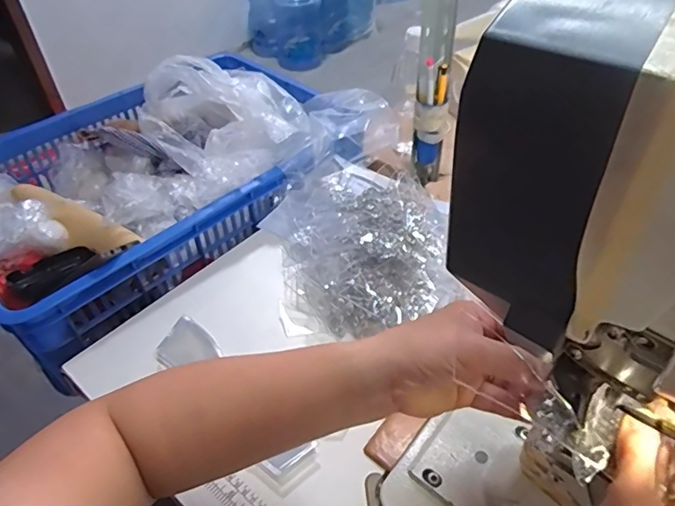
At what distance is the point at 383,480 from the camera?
0.463 meters

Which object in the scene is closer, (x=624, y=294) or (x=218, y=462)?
(x=624, y=294)

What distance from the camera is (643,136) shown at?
139 millimetres

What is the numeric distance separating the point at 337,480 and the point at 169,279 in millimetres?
359

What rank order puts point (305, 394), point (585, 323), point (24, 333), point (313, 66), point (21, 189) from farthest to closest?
point (313, 66), point (21, 189), point (24, 333), point (305, 394), point (585, 323)

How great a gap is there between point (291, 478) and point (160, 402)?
181mm

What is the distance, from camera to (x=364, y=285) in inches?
21.78

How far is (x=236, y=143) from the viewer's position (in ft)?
2.402

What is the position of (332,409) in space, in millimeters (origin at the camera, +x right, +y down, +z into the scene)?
(-4, 101, 326)

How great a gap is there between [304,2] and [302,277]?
2.255 metres

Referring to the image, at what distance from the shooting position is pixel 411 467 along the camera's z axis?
0.463 m

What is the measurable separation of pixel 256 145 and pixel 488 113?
22.04 inches

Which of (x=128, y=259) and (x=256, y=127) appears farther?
(x=256, y=127)

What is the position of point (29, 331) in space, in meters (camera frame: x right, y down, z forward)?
(-0.349, 0.089, 0.555)

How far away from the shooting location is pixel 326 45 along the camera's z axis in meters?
2.721

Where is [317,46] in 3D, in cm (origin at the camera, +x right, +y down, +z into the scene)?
(-10.9, -110.4, 269.0)

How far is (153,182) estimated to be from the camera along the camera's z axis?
714mm

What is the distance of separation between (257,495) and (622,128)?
0.429 metres

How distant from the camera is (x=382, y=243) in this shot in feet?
1.738

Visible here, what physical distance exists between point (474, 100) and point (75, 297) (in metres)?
0.540

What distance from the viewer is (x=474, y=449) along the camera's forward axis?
46.3 centimetres

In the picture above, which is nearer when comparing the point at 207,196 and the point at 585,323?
the point at 585,323

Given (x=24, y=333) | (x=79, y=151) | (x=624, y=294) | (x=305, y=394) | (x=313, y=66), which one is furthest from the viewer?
(x=313, y=66)
